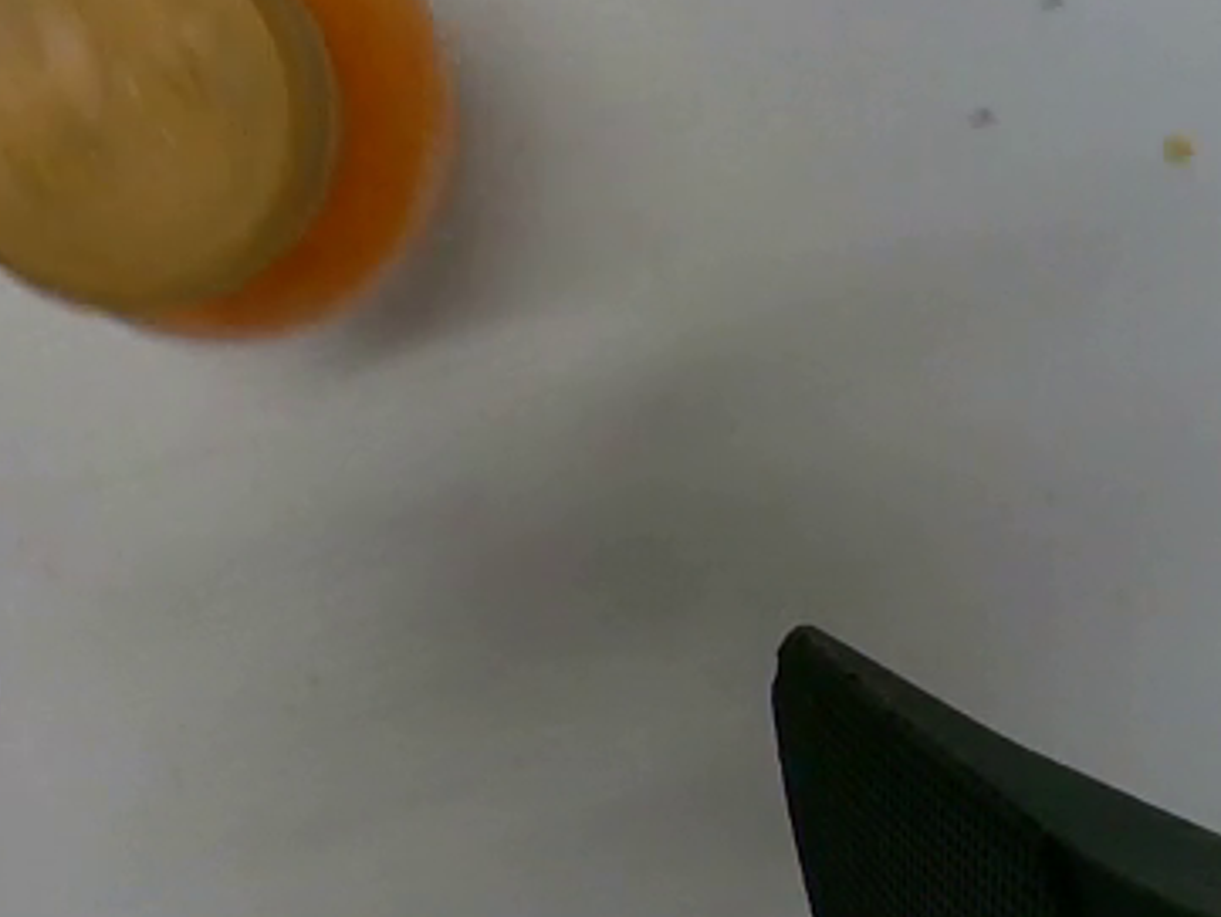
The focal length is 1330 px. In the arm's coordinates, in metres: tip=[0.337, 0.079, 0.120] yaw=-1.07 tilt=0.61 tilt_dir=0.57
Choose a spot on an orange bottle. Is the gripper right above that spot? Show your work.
Orange bottle: at (187, 89)
Where the gripper would land: (431, 430)
Offset right in the image ≈ -0.017 m
Offset up in the image ≈ 0.060 m
Image right, in the arm's axes = (cos(yaw), sin(yaw)) = (cos(-1.07), sin(-1.07)) = (0.480, -0.877)
Image up, in the arm's axes = (-sin(yaw), cos(yaw)) = (0.877, 0.480)
Move = offset right × image right + offset up × image up = -0.017 × (0.480, -0.877) + 0.060 × (0.877, 0.480) = (0.044, 0.044) m
Goal = tip + move = (0.337, 0.079) + (0.044, 0.044) = (0.381, 0.123) m
Distance to move = √(0.044² + 0.044²) = 0.062 m
Lined up (within 0.02 m)? 0.062 ≥ 0.02, so no
